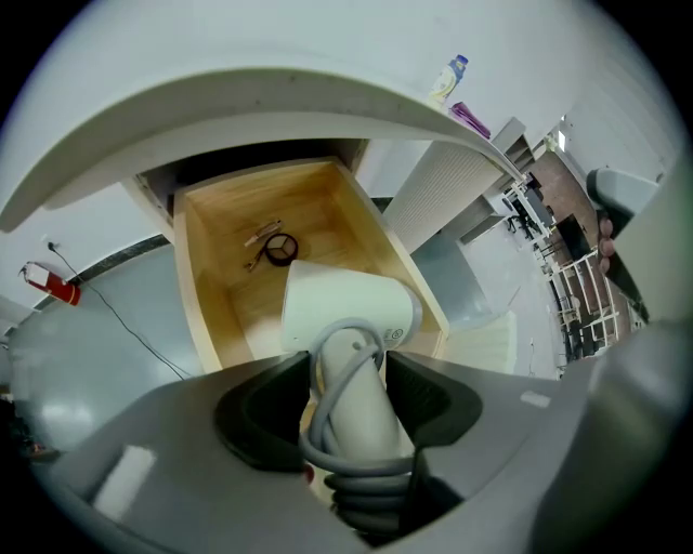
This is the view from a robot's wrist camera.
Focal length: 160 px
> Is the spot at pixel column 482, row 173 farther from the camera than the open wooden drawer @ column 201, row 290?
Yes
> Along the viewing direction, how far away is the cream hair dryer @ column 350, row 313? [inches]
3.6 inches
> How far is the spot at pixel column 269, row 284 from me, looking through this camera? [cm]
21.3 centimetres
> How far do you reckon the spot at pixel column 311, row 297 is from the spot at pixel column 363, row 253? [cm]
16.5 centimetres
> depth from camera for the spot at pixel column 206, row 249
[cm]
16.3 centimetres
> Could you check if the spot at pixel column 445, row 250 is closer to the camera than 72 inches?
Yes
